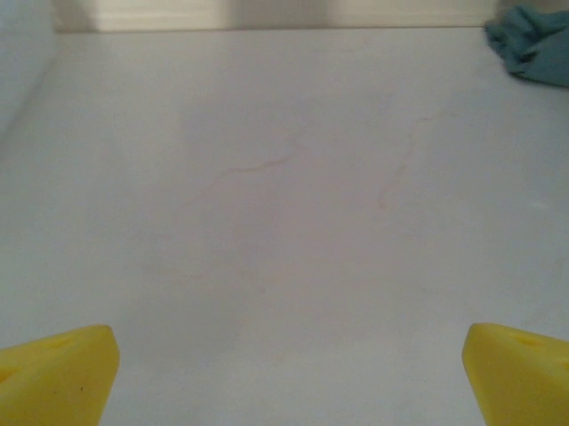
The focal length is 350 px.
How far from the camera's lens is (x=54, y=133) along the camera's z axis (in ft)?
1.18

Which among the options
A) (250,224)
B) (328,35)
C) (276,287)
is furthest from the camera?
(328,35)

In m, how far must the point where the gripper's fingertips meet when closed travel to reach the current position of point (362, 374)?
0.17

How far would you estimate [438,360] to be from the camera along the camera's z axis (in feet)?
0.82

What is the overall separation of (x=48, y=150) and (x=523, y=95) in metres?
0.58

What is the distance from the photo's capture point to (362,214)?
32.7 cm

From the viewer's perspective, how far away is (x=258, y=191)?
0.33 metres

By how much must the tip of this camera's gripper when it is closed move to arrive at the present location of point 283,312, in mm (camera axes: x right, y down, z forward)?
(-3, 41, 170)

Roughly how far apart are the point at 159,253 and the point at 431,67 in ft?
1.47

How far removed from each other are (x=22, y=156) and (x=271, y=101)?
26.6 centimetres

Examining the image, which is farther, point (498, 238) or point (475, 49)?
point (475, 49)

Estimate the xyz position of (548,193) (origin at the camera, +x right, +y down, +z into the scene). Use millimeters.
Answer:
(276, -21, 362)

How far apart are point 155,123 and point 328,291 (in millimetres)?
259

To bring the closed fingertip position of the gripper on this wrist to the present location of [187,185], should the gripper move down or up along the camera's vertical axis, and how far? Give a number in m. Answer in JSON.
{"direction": "up", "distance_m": 0.060}

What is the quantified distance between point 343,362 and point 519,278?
0.17 metres

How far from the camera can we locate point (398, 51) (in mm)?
517

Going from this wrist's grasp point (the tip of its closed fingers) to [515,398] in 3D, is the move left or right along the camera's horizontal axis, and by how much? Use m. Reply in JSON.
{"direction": "right", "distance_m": 0.048}

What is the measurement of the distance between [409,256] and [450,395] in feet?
0.36

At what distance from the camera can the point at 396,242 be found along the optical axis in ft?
1.02

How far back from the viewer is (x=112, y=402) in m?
0.22

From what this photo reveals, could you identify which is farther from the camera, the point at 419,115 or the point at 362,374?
the point at 419,115

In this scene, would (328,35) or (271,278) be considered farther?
(328,35)

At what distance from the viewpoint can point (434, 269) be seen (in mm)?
296

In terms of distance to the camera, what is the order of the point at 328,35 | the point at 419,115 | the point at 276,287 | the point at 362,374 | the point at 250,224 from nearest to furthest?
the point at 362,374 → the point at 276,287 → the point at 250,224 → the point at 419,115 → the point at 328,35

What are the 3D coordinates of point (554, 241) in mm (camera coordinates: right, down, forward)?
(252, 27, 324)

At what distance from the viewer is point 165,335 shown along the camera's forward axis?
0.25 m

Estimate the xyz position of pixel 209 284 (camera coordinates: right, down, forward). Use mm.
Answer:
(-59, 56, 273)
